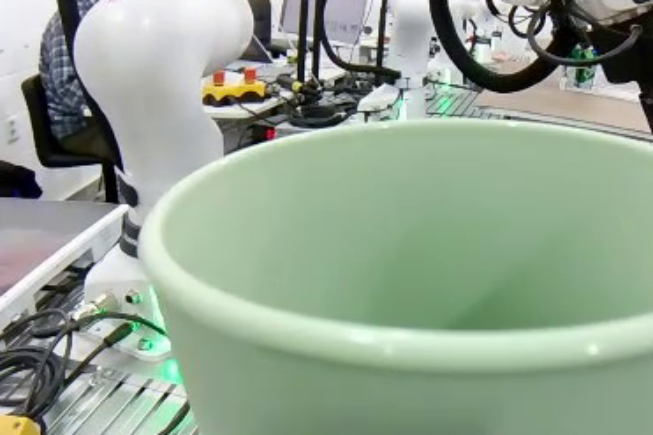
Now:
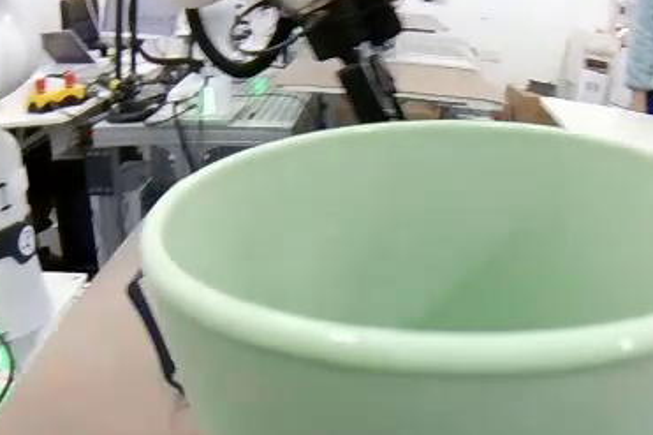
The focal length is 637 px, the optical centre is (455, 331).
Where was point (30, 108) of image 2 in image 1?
[206, 100]
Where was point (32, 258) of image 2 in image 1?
hidden
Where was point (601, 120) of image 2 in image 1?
out of view
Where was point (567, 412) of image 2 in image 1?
on the gripper
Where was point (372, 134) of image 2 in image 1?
moved
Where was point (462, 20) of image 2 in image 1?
hidden
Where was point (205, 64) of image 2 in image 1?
[399, 75]
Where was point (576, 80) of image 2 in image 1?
out of view
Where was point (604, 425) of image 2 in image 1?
on the gripper
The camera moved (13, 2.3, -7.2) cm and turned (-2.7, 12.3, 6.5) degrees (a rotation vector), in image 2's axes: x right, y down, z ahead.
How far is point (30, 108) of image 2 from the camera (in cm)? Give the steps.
In image 1: (206, 100)
Lens distortion: too large to triangulate
Depth ≈ 151.0 cm
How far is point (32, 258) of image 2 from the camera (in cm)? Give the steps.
In image 1: hidden, so can't triangulate
Depth ≈ 67.2 cm
